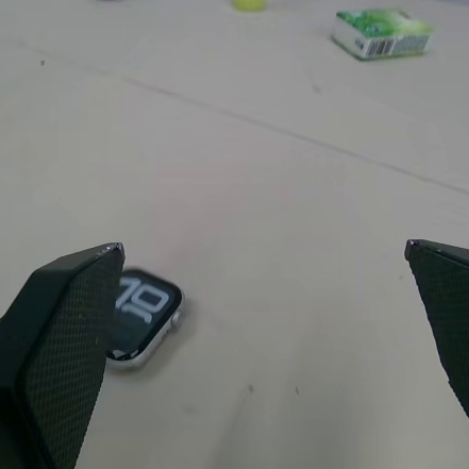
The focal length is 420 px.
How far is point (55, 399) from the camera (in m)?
0.07
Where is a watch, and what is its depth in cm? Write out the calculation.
Location: (149, 304)
Edge pixels: (137, 367), (155, 276)
Apparent size = √((155 − 137)² + (367 − 276)²) = 93 px
True size ≈ 3.7 cm
Depth = focal length × true size / apparent size = 420 × 3.7 / 93 = 16.7 cm
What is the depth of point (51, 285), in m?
0.07
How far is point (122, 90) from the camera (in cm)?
32.1
